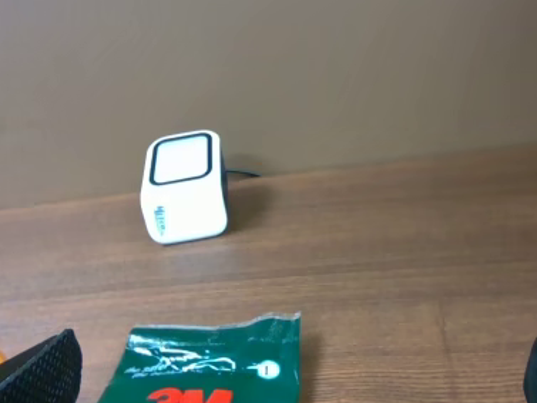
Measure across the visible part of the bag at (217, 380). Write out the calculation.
True span ≈ 13.1 cm
Edges: (111, 380), (298, 380)
Span in the image = 298 - 111 = 187 px
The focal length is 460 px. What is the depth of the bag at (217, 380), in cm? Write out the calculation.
Depth = focal length × true span / span in the image = 460 × 13.1 / 187 = 32.2 cm
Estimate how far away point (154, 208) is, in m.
0.498
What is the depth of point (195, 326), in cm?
38.6
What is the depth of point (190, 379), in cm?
31.5
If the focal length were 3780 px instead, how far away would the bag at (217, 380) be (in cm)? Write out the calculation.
Depth = focal length × true span / span in the image = 3780 × 13.1 / 187 = 264.8 cm
